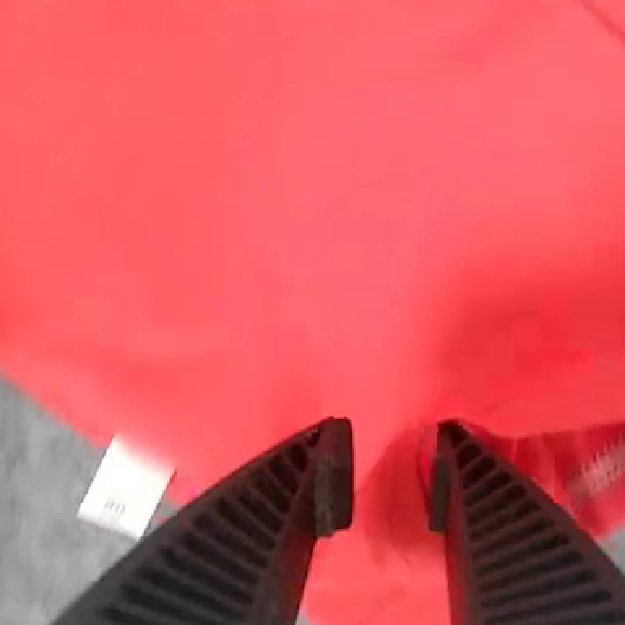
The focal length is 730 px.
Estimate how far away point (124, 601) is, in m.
0.085
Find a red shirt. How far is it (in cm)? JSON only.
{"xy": [354, 176], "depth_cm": 17.1}
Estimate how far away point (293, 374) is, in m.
0.176
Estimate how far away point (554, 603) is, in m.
0.088
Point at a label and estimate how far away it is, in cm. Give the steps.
Pixel: (122, 492)
Edge pixels: (95, 476), (158, 506)
Span in the image = √((158 − 95)² + (506 − 476)²) = 70 px
Actual span ≈ 1.7 cm
Depth = focal length × actual span ÷ span in the image = 730 × 1.7 ÷ 70 = 17.7 cm
